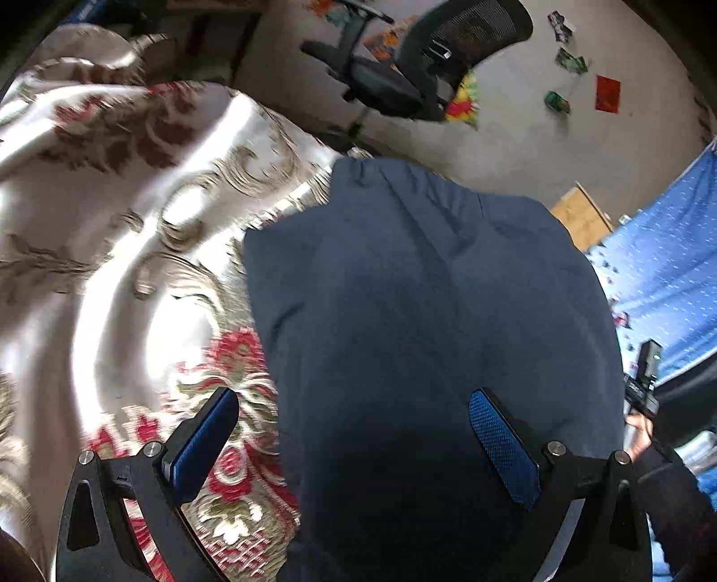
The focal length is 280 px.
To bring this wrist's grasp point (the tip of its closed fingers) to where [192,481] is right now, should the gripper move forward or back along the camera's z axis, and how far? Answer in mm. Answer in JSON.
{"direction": "back", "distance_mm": 67}

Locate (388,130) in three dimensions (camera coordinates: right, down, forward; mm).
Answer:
(236, -1204, 1574)

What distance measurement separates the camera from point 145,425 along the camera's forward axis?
0.092 metres

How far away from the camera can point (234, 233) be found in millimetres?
168

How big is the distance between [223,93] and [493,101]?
199.1 cm

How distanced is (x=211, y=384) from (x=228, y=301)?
0.160ft

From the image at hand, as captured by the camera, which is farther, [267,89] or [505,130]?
[505,130]

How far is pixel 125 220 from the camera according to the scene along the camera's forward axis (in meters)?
0.120

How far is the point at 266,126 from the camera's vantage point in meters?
0.215

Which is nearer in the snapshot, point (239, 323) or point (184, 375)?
point (184, 375)

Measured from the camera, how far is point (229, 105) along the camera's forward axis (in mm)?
193

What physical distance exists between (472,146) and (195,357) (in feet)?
7.141

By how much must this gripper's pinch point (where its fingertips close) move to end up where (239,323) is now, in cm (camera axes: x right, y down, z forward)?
(-6.3, -2.7, 1.4)

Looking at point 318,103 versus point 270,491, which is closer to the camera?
point 270,491

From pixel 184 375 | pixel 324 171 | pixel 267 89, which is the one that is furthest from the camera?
pixel 267 89

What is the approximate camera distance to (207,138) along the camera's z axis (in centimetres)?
17.7

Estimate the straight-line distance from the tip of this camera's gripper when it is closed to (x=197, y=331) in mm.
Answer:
85

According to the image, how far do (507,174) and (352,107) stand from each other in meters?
1.343

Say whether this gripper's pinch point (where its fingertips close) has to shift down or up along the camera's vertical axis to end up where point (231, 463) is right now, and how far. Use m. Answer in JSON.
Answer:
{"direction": "down", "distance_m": 0.046}

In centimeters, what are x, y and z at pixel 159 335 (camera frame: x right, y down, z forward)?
(-9.8, 1.3, 11.5)

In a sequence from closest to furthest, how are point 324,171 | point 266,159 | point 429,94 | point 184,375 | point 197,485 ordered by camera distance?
1. point 197,485
2. point 184,375
3. point 266,159
4. point 324,171
5. point 429,94

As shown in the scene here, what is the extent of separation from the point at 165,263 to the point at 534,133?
7.865ft

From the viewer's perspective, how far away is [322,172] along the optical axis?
0.246 m

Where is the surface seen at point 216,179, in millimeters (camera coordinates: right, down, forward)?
(-103, -97, 173)

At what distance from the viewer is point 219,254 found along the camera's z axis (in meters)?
0.156

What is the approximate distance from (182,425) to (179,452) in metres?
0.015

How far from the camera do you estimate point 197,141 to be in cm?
17.2
